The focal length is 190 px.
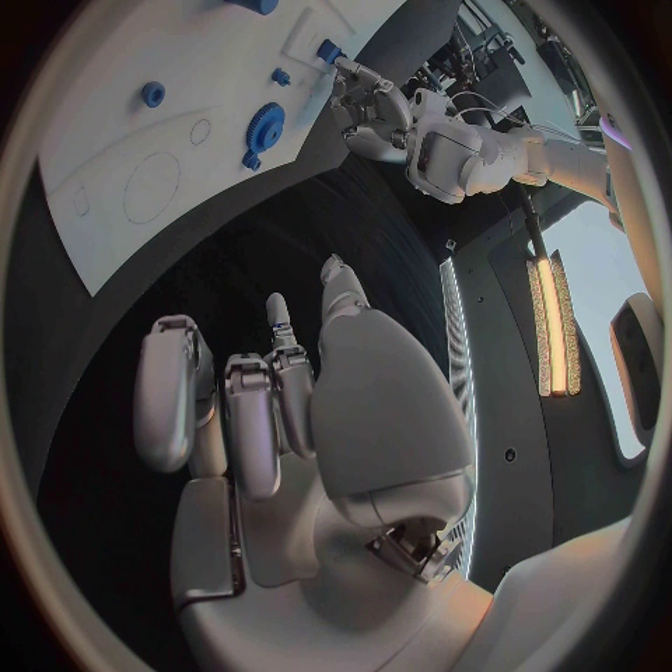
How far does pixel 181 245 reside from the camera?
212 millimetres

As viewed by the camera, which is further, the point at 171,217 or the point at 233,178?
the point at 233,178

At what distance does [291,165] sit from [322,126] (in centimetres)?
9.7

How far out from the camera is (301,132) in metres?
0.264

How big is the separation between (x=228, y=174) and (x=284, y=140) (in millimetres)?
117

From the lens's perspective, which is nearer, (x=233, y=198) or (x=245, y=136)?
(x=245, y=136)

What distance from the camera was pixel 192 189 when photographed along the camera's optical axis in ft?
0.524

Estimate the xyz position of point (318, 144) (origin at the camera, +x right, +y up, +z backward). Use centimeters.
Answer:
(-3.0, 36.6, -36.6)

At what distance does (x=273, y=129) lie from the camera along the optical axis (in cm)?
17.8

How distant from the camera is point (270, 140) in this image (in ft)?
0.624

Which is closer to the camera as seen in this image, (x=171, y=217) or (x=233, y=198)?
(x=171, y=217)

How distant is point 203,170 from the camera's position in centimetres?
15.4

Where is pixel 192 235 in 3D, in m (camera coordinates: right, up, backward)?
(-0.207, 0.119, -0.223)

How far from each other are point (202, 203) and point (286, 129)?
159 millimetres

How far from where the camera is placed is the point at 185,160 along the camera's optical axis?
122 millimetres

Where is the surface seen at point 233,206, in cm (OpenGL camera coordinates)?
(-17.1, 18.0, -27.5)

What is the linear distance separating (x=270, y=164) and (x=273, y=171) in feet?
0.107

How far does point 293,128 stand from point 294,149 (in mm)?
64

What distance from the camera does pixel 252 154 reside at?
198 mm

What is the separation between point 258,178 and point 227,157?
11.7cm

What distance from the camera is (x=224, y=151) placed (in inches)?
6.35
